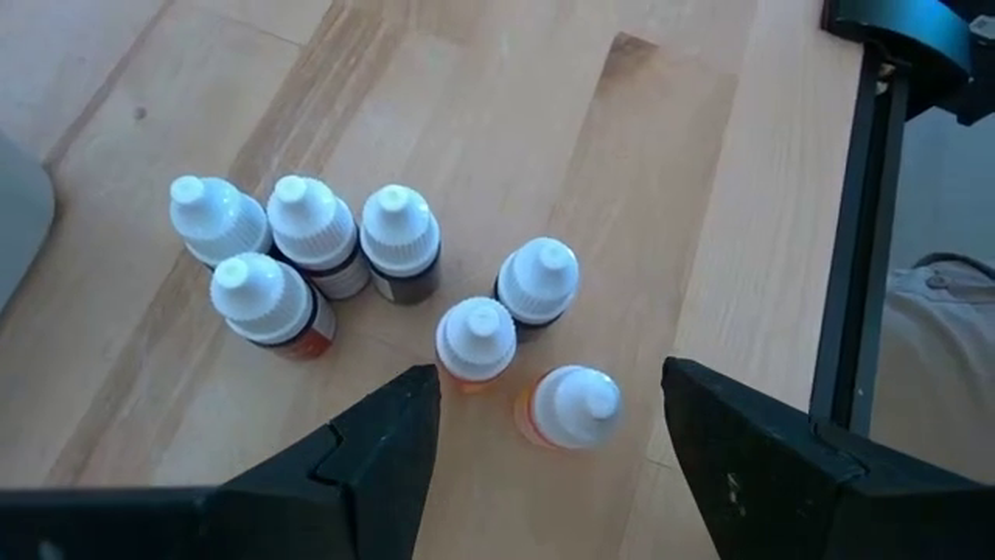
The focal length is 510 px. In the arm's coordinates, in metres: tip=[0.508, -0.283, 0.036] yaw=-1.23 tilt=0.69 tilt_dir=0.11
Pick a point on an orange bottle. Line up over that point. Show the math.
Orange bottle: at (574, 408)
Going straight down, the gripper lands at: (548, 374)
Offset right in the image ≈ 0.002 m
Offset up in the image ≈ -0.007 m
Image right, in the arm's axes = (cos(yaw), sin(yaw)) = (cos(-1.23), sin(-1.23)) = (0.334, -0.942)
Image up, in the arm's axes = (-sin(yaw), cos(yaw)) = (0.942, 0.334)
Move = offset right * image right + offset up * image up = 0.002 * (0.334, -0.942) + (-0.007) * (0.942, 0.334) = (-0.006, -0.004) m
Goal = tip + move = (0.508, -0.283) + (-0.006, -0.004) = (0.502, -0.287) m
Length of the move = sqrt((-0.006)^2 + (-0.004)^2) = 0.007 m
Lined up before moving (within 0.02 m)? 0.007 < 0.02, so yes
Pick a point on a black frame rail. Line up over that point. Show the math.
Black frame rail: at (855, 234)
Going straight down, the gripper lands at: (548, 374)
Offset right in the image ≈ 0.114 m
Offset up in the image ≈ 0.053 m
Image right, in the arm's axes = (cos(yaw), sin(yaw)) = (cos(-1.23), sin(-1.23)) = (0.334, -0.942)
Image up, in the arm's axes = (-sin(yaw), cos(yaw)) = (0.942, 0.334)
Move = offset right * image right + offset up * image up = 0.114 * (0.334, -0.942) + 0.053 * (0.942, 0.334) = (0.088, -0.090) m
Goal = tip + move = (0.508, -0.283) + (0.088, -0.090) = (0.596, -0.373) m
Length of the move = sqrt(0.088^2 + (-0.090)^2) = 0.126 m
Lined up before moving (within 0.02 m)? 0.126 >= 0.02, so no
